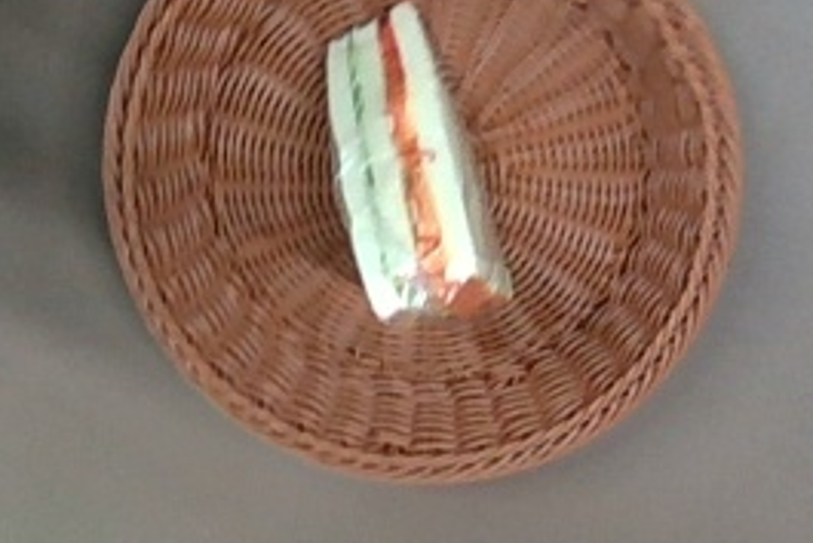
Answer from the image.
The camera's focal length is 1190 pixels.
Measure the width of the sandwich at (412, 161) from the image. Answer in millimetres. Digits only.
60

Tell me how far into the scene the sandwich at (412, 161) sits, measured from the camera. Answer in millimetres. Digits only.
507

